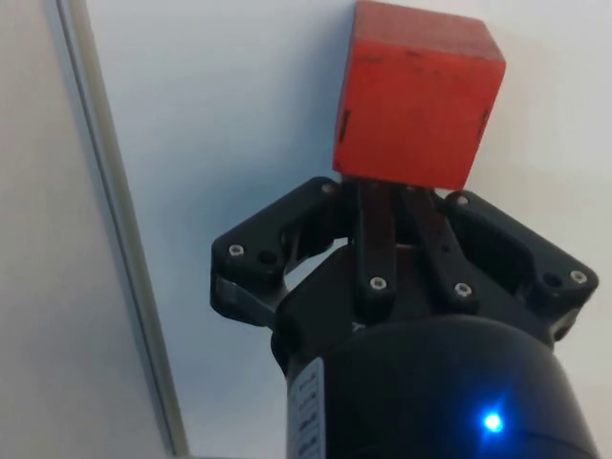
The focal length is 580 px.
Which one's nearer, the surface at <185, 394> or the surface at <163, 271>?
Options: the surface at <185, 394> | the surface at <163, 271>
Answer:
the surface at <163, 271>
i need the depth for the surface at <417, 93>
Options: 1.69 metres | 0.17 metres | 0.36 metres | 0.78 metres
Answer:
0.17 metres
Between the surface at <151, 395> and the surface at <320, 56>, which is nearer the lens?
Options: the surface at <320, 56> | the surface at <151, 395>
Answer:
the surface at <320, 56>
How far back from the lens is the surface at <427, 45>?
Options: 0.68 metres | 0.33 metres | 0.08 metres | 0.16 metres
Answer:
0.16 metres
